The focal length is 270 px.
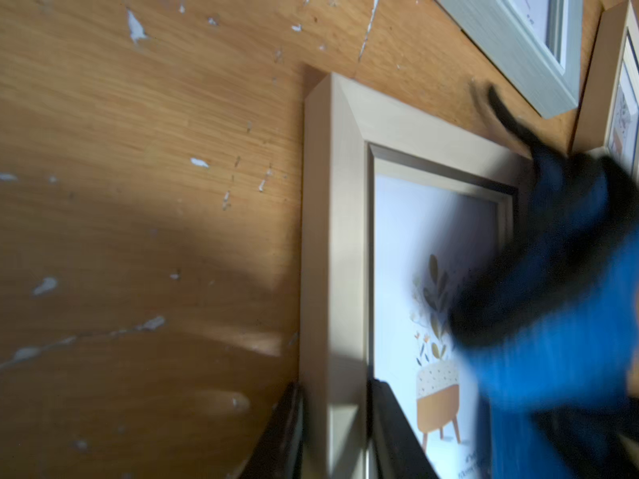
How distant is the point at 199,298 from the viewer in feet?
0.276

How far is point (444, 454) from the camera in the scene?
0.120 metres

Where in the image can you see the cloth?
(562,331)

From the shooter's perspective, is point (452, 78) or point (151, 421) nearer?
point (151, 421)

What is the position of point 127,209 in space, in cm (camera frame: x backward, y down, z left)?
(-7.6, -0.8, 5.4)

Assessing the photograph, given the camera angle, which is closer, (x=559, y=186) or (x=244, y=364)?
(x=244, y=364)

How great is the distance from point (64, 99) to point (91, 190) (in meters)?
0.022

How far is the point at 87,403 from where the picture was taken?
0.071 m

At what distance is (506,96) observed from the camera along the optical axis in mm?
180

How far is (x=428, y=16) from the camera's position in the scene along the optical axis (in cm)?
14.2

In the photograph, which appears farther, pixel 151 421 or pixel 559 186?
pixel 559 186

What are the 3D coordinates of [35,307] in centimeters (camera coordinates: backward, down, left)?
(-6.7, 1.5, 6.9)

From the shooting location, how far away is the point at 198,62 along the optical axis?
3.39 inches

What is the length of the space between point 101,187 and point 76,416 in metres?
0.055

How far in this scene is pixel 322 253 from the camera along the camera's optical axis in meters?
0.088

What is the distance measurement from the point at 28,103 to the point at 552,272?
17.3cm

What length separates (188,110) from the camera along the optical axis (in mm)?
84
